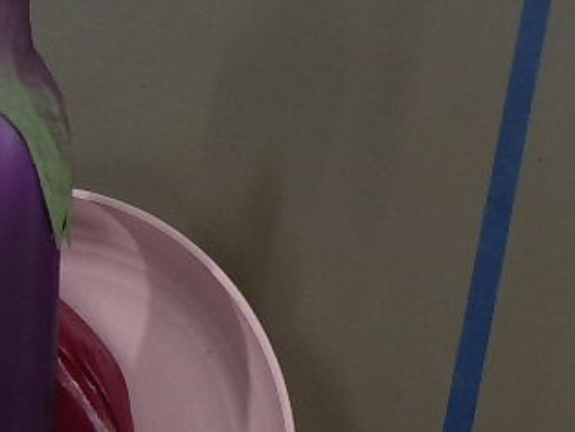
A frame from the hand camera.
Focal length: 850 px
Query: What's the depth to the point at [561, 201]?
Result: approximately 30.3 cm
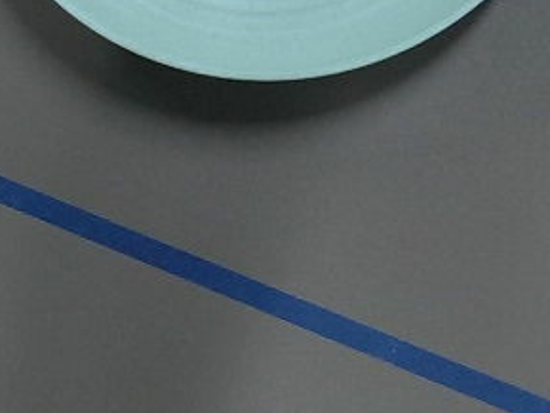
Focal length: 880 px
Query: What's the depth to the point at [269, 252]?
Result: approximately 33.9 cm
